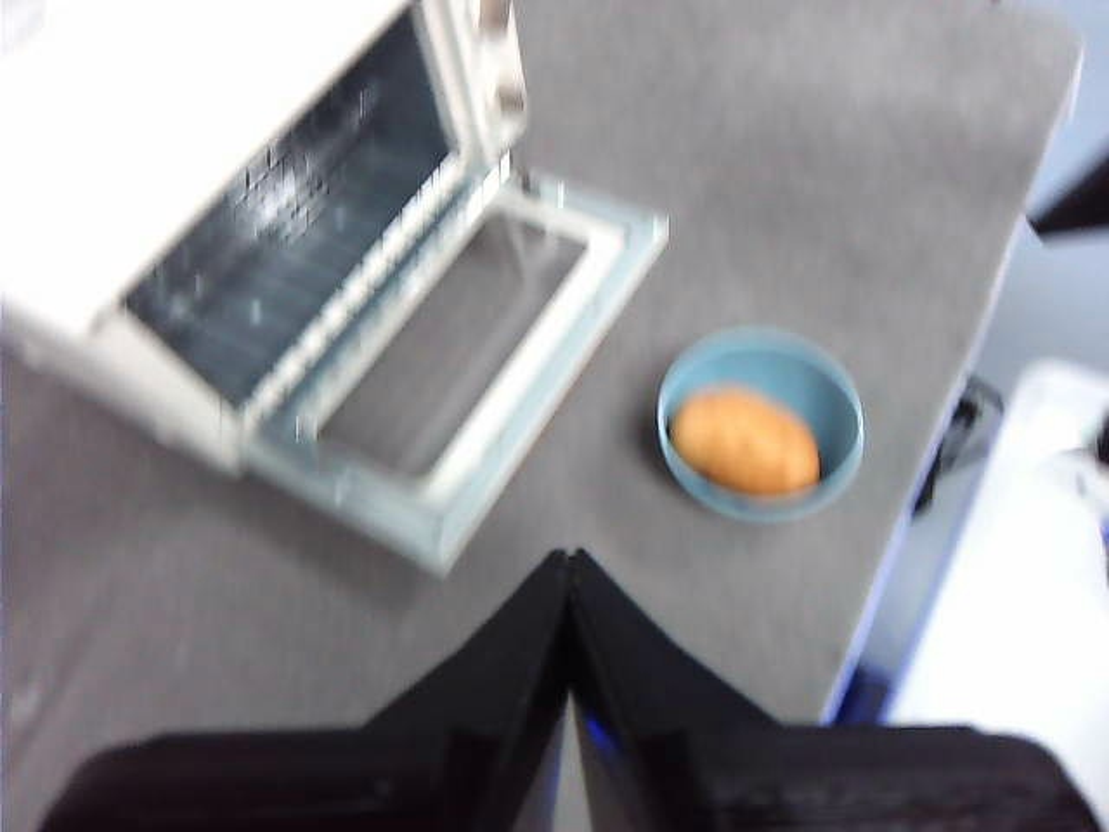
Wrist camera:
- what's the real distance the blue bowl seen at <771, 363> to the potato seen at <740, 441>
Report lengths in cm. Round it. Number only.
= 7
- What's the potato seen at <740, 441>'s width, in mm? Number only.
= 60
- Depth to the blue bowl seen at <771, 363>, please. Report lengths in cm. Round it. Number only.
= 50
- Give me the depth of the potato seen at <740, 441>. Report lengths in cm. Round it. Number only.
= 46
